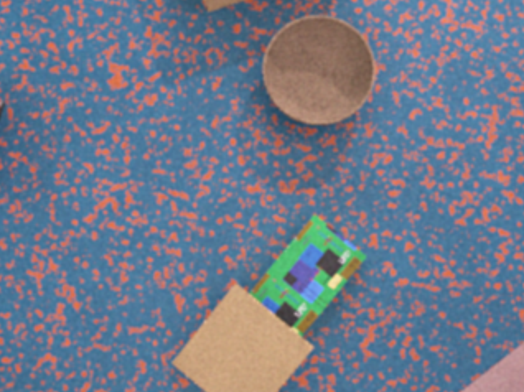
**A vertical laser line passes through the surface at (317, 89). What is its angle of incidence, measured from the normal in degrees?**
0 degrees

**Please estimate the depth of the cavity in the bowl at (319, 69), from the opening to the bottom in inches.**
0.9 inches

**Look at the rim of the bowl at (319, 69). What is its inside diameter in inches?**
3.4 inches

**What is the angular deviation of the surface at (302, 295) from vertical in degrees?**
90 degrees

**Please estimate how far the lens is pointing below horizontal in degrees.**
78 degrees

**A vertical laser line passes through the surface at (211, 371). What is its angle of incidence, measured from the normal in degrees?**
14 degrees

